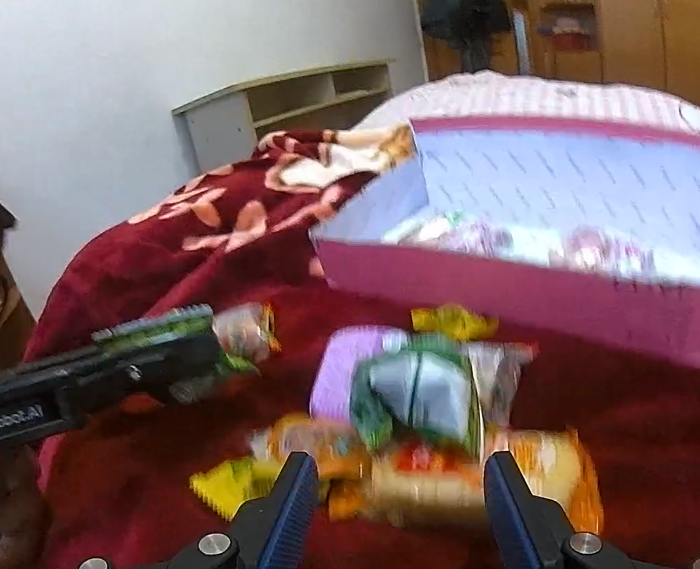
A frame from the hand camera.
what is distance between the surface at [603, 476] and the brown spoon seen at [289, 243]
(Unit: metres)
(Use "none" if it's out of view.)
none
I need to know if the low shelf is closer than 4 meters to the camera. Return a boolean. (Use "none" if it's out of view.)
true
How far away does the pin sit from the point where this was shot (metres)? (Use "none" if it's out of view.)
none
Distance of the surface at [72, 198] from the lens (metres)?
1.28 meters
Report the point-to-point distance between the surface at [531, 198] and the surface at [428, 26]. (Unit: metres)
3.40 meters
